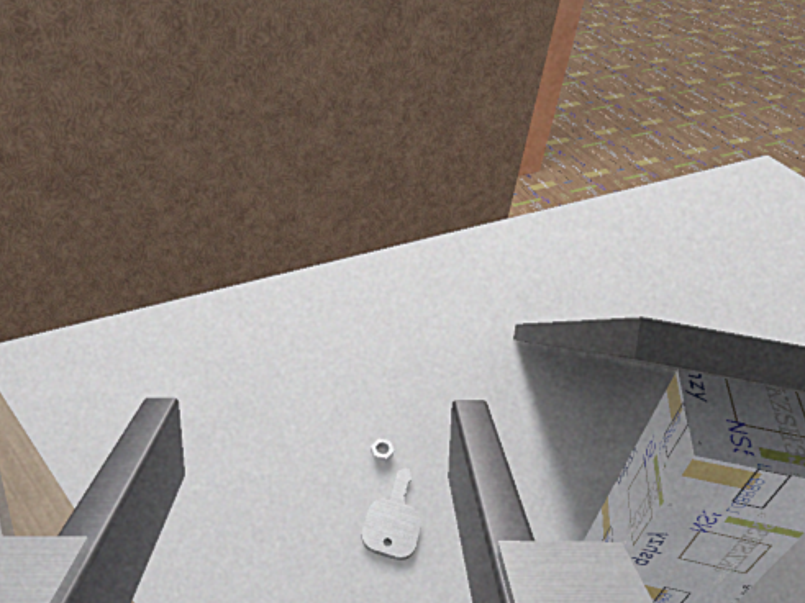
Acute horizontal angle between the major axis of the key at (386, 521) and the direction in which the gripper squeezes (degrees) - 74 degrees
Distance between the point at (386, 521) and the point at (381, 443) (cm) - 3.9 cm
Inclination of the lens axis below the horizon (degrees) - 44 degrees
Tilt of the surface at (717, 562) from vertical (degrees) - 0 degrees
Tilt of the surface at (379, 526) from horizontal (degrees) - 0 degrees
